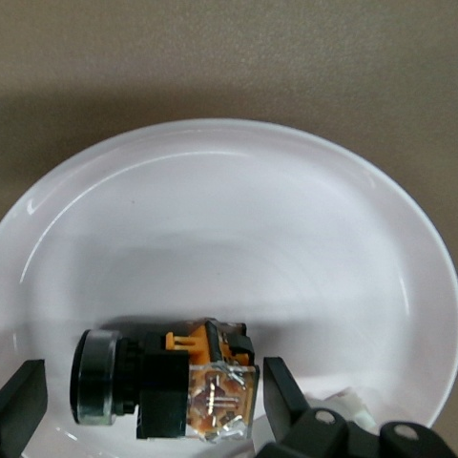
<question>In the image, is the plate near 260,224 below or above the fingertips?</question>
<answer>above</answer>
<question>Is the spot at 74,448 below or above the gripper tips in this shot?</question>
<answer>below</answer>
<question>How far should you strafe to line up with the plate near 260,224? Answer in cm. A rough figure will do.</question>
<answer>4 centimeters to the right</answer>
